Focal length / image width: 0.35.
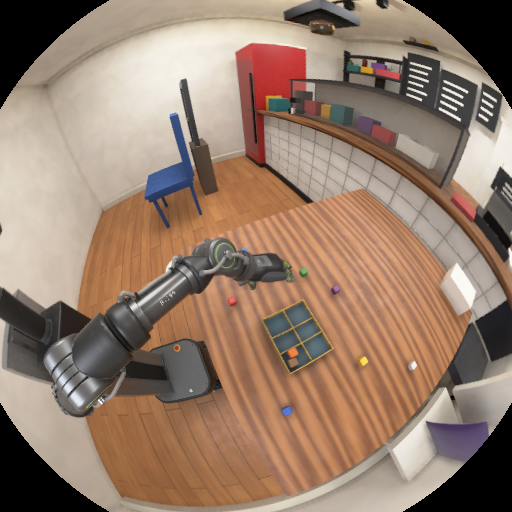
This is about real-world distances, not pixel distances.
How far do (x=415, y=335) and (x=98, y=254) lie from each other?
320.7 cm

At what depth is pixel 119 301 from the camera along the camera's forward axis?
0.568ft

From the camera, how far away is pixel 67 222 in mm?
1484

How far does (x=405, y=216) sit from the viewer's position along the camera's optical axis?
928mm

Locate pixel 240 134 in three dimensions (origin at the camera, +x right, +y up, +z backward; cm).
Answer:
(-30.0, 234.9, -287.6)

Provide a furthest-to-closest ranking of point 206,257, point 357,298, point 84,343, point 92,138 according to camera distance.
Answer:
point 92,138 → point 357,298 → point 206,257 → point 84,343

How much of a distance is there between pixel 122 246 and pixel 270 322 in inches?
89.68

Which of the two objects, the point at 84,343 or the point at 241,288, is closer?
the point at 84,343

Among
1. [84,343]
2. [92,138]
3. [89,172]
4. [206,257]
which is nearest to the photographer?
[84,343]

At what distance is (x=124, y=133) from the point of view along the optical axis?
1881mm

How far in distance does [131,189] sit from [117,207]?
1.445ft

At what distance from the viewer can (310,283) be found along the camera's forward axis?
1.999 feet

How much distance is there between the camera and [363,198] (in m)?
0.904

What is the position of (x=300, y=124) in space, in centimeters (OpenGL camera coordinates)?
(45.2, 133.7, -142.4)

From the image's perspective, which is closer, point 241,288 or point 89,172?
point 241,288

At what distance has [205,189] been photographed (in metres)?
2.254

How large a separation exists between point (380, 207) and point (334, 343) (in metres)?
0.841

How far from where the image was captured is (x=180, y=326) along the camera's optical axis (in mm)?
1273

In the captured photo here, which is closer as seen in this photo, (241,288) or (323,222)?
(241,288)

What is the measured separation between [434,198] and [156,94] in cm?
359.7

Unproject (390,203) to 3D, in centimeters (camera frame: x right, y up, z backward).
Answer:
(99.9, 39.0, -101.7)

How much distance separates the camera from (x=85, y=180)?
1.992 meters

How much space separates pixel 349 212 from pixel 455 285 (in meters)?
0.678
